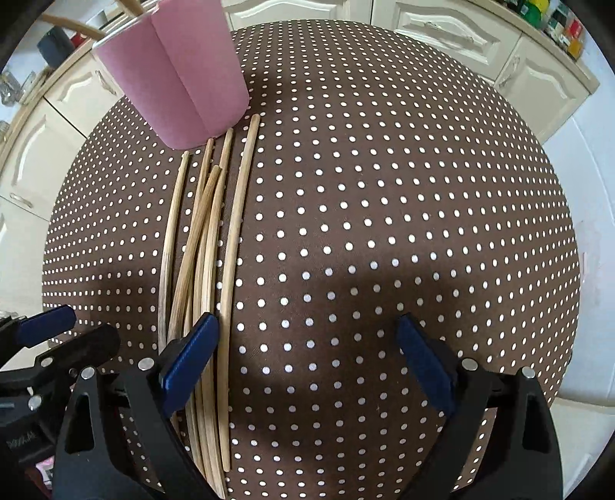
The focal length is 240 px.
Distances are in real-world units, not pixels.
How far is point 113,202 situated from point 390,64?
0.878 feet

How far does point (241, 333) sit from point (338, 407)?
0.062 metres

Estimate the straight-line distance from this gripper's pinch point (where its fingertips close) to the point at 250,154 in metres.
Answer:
0.102

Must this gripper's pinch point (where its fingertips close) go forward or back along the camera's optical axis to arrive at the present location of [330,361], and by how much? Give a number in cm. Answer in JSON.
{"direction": "back", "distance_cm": 2.5}

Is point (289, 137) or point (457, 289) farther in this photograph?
point (289, 137)

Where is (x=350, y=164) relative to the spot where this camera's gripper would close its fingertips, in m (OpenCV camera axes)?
(0.025, -0.087, 0.002)

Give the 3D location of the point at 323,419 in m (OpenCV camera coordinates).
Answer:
(0.008, 0.084, 0.096)

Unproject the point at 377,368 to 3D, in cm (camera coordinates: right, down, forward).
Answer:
(3.4, 5.7, 10.2)

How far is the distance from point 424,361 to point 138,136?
0.842 feet

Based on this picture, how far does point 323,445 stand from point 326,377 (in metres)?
0.041

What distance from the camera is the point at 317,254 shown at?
118 mm

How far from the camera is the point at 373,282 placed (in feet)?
0.372

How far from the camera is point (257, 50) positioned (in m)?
0.177

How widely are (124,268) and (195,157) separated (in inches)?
3.50

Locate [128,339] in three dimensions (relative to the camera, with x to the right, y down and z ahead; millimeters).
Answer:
(-112, 55, 110)

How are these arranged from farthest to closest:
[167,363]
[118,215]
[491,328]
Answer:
[118,215], [491,328], [167,363]

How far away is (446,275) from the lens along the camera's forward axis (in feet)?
0.367

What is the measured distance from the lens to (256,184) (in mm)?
131

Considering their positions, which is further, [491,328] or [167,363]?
[491,328]

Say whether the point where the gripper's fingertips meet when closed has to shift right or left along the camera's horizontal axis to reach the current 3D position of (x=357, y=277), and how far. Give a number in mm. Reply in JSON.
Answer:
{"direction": "right", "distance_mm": 24}

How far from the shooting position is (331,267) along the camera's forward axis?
0.116 metres

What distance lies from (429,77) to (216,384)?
28.6 centimetres

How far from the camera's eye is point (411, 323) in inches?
3.66

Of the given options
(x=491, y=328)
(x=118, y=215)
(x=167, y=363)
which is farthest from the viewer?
(x=118, y=215)

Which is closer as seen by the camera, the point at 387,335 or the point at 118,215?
the point at 387,335

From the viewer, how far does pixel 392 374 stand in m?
0.101

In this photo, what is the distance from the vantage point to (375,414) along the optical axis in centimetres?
9.5
